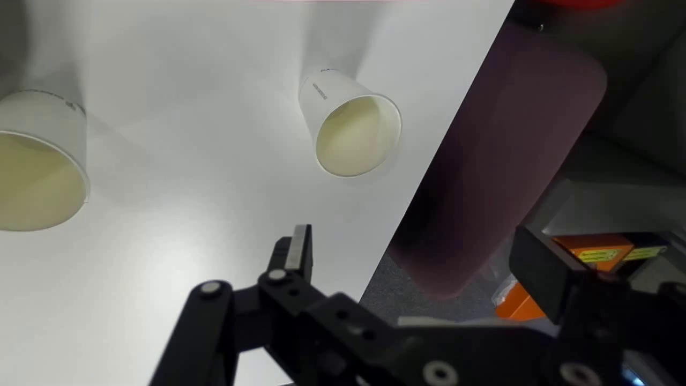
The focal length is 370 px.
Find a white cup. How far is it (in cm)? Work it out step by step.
Location: (353, 121)
Edges: (337, 70), (369, 170)
Size in pixels = √((369 − 337)² + (170 − 70)²) = 105 px
Physical size ≈ 9.4 cm
Distance = focal length × physical size / size in pixels = 370 × 9.4 / 105 = 33.1 cm
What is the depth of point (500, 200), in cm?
60.4
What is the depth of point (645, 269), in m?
1.240
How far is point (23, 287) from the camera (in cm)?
38.1
